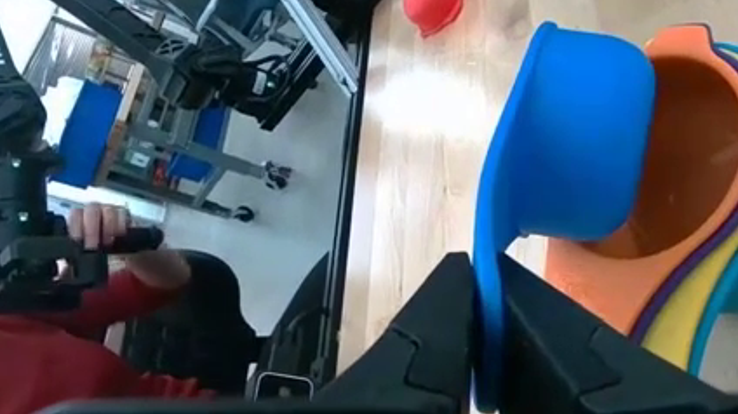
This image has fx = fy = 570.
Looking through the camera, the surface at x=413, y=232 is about 40.3 cm away.
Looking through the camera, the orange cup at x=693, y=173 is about 17.2 cm away.
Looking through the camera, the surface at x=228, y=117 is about 370.1 cm away.
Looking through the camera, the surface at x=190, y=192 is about 382.0 cm away.
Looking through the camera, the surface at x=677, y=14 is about 24.5 cm away.
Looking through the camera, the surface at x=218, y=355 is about 107.9 cm away.
